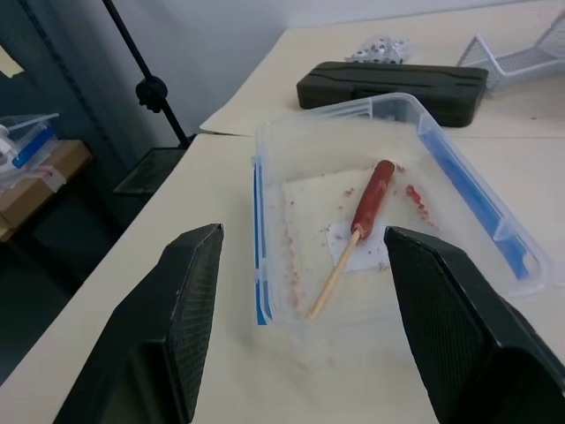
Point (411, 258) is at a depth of 8 cm.
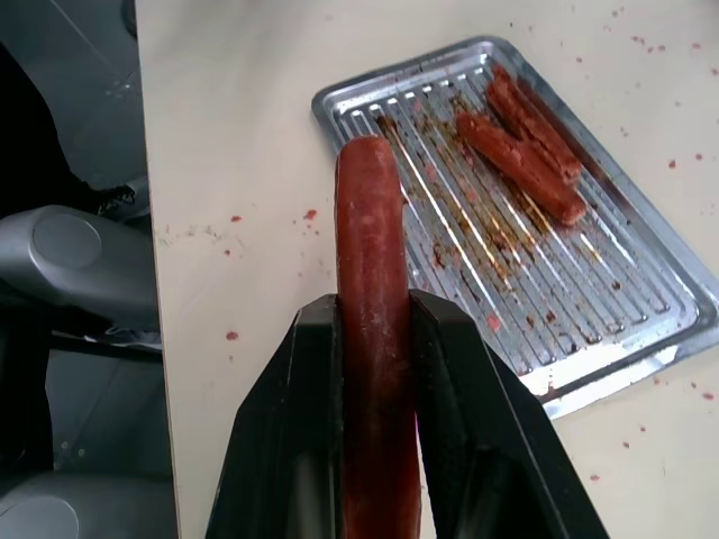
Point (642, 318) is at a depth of 21 cm.
